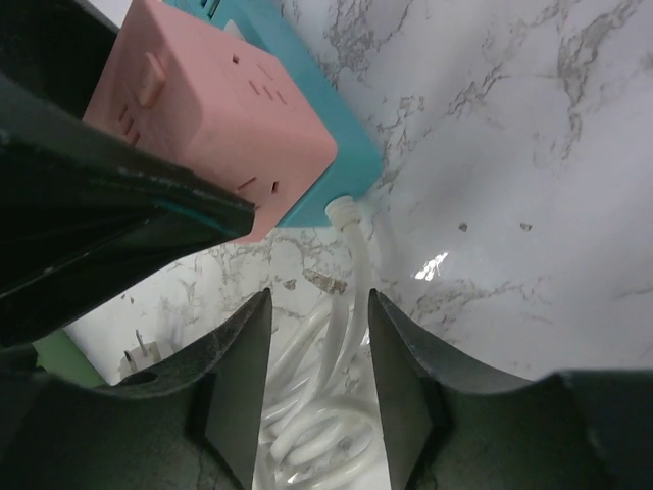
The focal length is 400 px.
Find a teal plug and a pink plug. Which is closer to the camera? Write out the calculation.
Teal plug: pixel (354, 168), depth: about 16.2 cm
Pink plug: pixel (194, 96), depth: about 10.5 cm
Comparison: 10.5 < 16.2
Closer to the camera: pink plug
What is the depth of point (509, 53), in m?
0.150
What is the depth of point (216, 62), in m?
0.123
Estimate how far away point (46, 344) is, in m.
0.326
